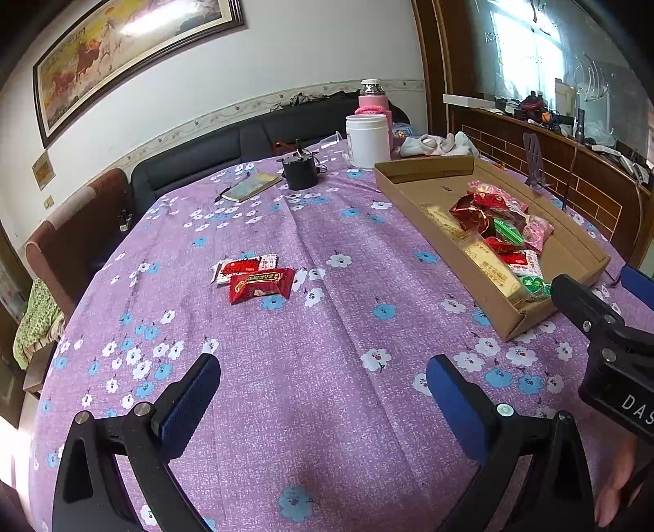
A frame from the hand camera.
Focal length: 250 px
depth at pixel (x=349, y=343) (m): 0.19
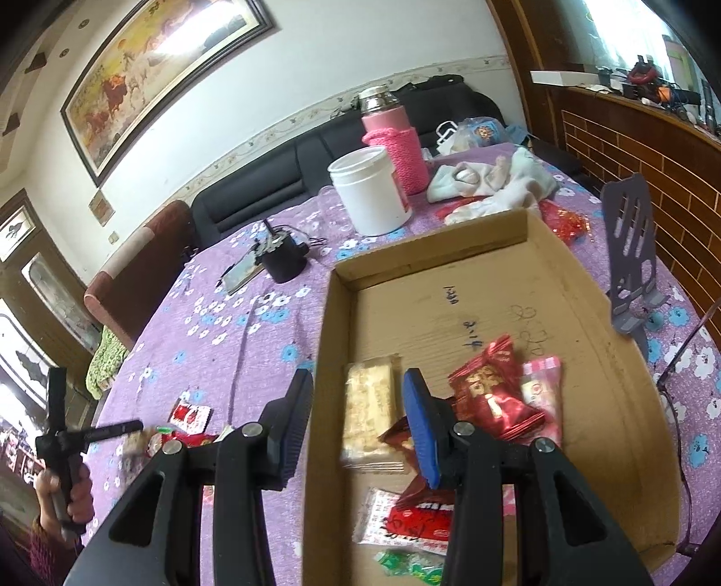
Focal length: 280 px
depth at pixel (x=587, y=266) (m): 0.19
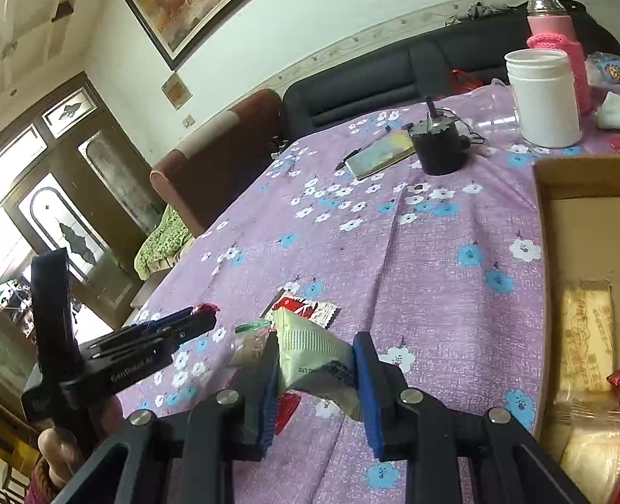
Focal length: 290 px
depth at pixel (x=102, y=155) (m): 2.60
